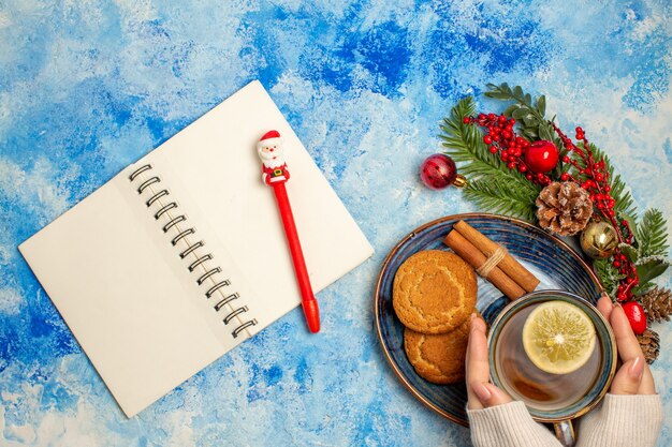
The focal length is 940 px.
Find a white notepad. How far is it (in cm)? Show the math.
Pixel: (209, 249)
Edge pixels: (74, 332), (312, 162)
Size in the image = √((312 − 74)² + (332 − 162)²) = 292 px
Actual size ≈ 29.7 cm
Depth = focal length × actual size ÷ size in the image = 940 × 29.7 ÷ 292 = 95.6 cm
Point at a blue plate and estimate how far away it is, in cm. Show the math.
Pixel: (490, 297)
Edge pixels: (386, 355), (554, 237)
Size in the image = √((554 − 386)² + (355 − 237)²) = 205 px
Actual size ≈ 20.4 cm
Depth = focal length × actual size ÷ size in the image = 940 × 20.4 ÷ 205 = 93.5 cm
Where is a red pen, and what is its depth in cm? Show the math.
Pixel: (282, 199)
Edge pixels: (265, 133), (317, 330)
Size in the image = √((317 − 265)² + (330 − 133)²) = 204 px
Actual size ≈ 20.2 cm
Depth = focal length × actual size ÷ size in the image = 940 × 20.2 ÷ 204 = 93.1 cm
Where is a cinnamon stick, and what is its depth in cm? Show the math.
Pixel: (504, 263)
Edge pixels: (457, 222), (536, 287)
Size in the image = √((536 − 457)² + (287 − 222)²) = 102 px
Actual size ≈ 10.0 cm
Depth = focal length × actual size ÷ size in the image = 940 × 10.0 ÷ 102 = 92.2 cm
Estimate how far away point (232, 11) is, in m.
0.966
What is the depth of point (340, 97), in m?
0.965
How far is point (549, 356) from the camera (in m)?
0.834
